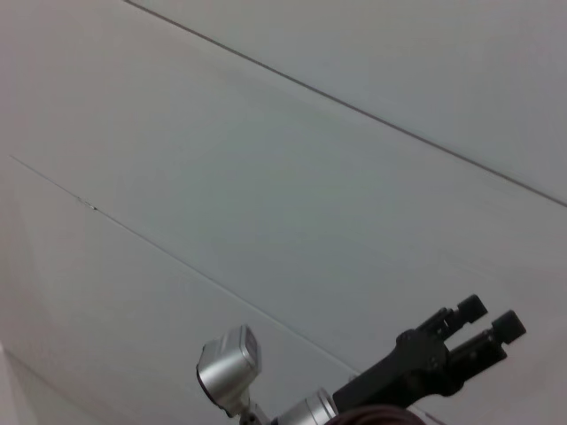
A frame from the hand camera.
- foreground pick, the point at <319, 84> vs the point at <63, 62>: point at <319, 84>
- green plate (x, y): No green plate in view
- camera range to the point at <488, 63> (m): 0.46
